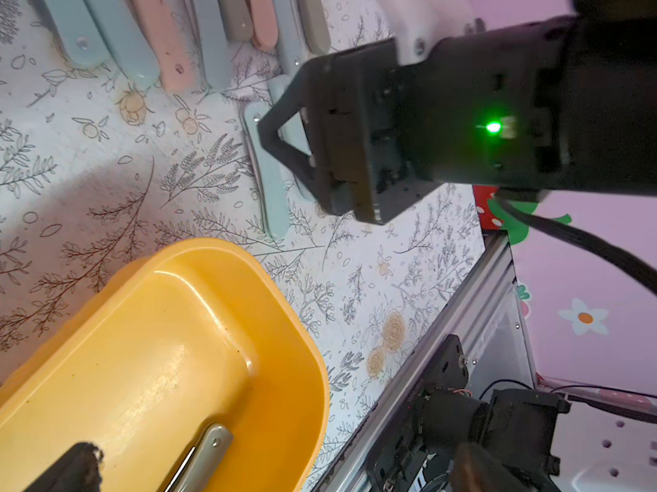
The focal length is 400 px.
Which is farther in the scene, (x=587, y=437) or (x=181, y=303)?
(x=587, y=437)

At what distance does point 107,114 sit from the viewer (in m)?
0.220

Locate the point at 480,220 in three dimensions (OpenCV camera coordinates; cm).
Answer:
(22.4, -3.7, 63.5)

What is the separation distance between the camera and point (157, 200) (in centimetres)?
24.4

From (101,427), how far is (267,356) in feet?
0.361

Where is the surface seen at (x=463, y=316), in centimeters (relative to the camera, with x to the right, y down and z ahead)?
(17.0, 8.5, 54.5)

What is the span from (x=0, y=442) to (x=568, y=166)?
0.272 m

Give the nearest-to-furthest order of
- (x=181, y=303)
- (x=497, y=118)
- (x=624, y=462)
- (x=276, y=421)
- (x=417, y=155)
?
(x=497, y=118)
(x=417, y=155)
(x=181, y=303)
(x=276, y=421)
(x=624, y=462)

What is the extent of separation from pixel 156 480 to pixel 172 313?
0.320 ft

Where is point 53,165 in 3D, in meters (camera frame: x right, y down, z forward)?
(-0.149, -0.041, 0.200)

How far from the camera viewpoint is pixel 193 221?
26.2 cm

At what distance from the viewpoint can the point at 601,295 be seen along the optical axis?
61.2cm

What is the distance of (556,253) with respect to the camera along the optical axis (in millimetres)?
618

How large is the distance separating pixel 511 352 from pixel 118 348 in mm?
598

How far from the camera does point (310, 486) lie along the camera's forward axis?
0.352 metres

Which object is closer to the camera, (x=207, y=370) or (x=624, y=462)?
(x=207, y=370)

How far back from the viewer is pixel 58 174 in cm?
20.2

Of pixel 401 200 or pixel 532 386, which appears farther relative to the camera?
pixel 532 386

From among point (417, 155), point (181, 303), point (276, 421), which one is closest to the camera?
point (417, 155)

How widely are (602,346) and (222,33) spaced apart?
67.0 centimetres

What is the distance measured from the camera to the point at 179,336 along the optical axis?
255 millimetres

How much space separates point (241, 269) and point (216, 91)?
4.88 inches

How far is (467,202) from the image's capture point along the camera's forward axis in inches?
21.80
